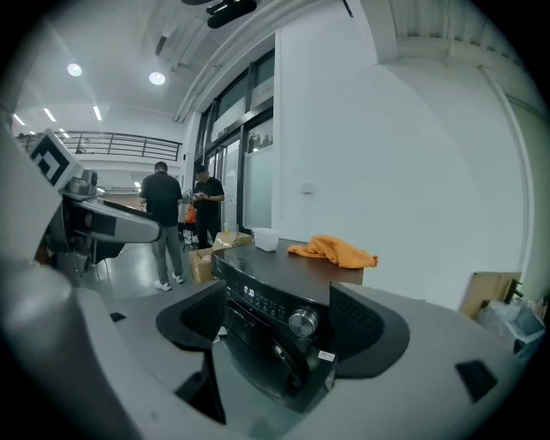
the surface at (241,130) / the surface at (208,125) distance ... 2.02 m
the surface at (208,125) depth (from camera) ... 3.10 m
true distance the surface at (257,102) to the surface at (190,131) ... 2.87 m
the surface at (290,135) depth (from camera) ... 1.14 m
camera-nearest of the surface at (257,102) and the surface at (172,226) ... the surface at (172,226)
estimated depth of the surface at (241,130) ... 2.07 m
